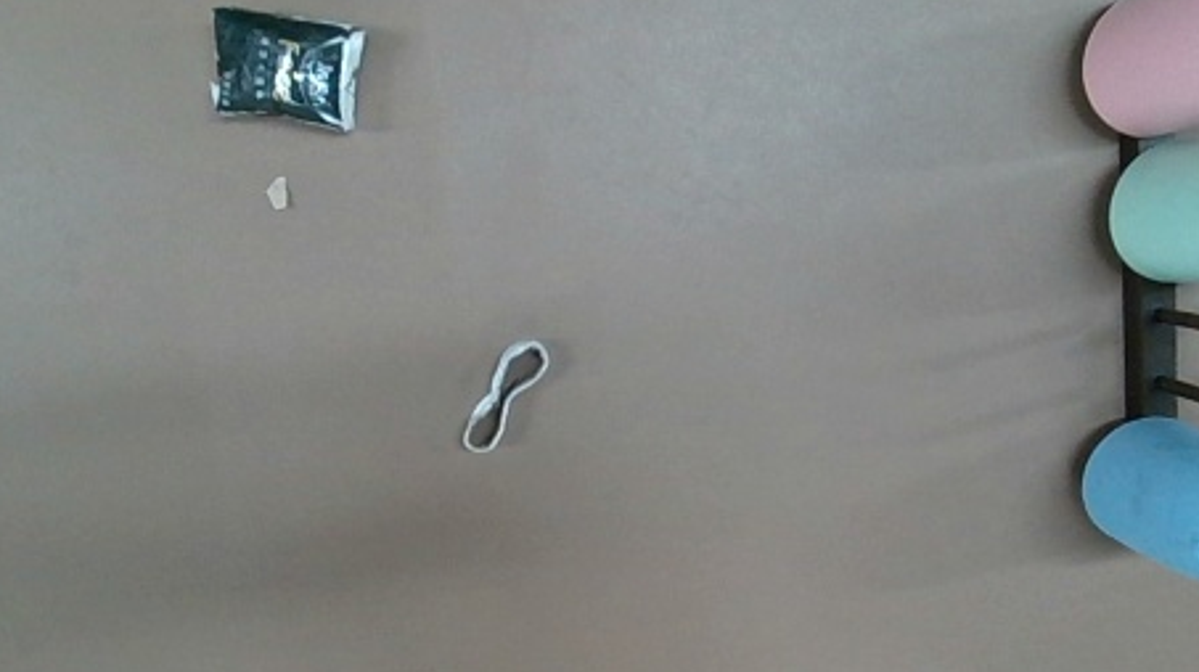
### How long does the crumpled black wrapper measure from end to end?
7.6 cm, roughly.

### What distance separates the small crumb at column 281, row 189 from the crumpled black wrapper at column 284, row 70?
I'd say 6.7 cm.

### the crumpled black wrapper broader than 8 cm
No

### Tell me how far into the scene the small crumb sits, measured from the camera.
About 57.6 cm from the camera.

